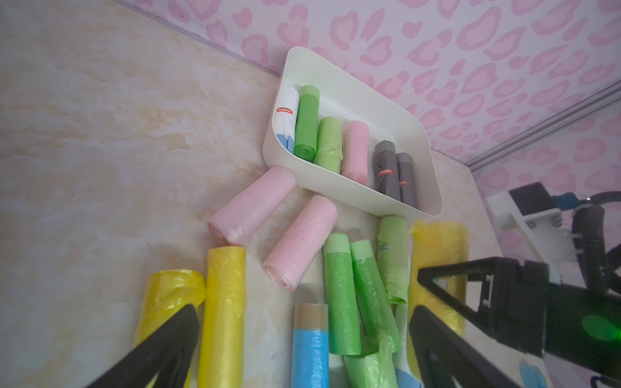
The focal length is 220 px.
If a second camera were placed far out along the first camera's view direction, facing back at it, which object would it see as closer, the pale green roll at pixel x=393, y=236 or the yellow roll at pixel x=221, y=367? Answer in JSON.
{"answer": "the pale green roll"}
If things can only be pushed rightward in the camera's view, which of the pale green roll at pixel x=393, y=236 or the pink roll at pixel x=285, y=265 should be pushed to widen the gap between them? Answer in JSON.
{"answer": "the pale green roll"}
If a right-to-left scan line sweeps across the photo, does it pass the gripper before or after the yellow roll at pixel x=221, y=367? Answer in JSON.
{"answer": "before"}
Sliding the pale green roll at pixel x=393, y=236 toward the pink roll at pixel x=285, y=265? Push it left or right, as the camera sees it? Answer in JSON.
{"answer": "left"}
